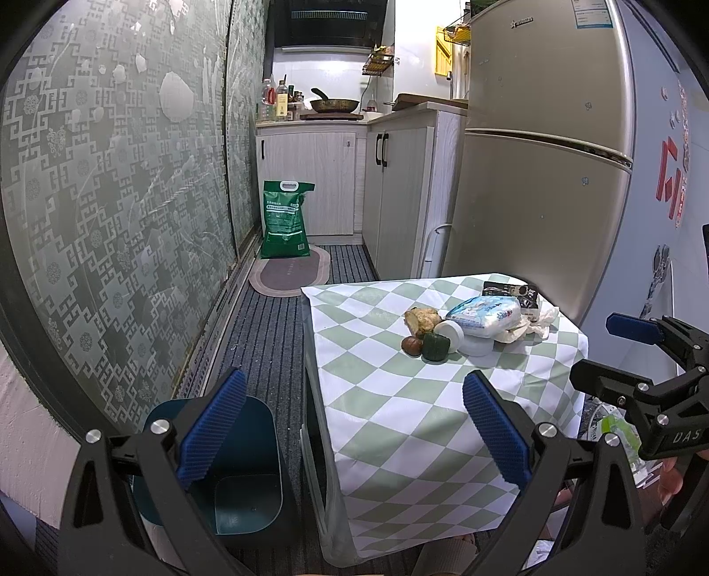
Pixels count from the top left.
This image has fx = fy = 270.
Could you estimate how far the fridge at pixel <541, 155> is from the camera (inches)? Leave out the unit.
11.1

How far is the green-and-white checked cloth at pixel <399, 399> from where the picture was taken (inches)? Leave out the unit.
7.5

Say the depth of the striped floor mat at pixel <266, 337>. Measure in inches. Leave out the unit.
35.5

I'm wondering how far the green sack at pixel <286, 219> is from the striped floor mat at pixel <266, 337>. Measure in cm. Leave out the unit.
70.5

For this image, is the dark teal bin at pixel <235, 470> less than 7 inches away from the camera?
no

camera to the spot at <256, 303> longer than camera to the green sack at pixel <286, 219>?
no

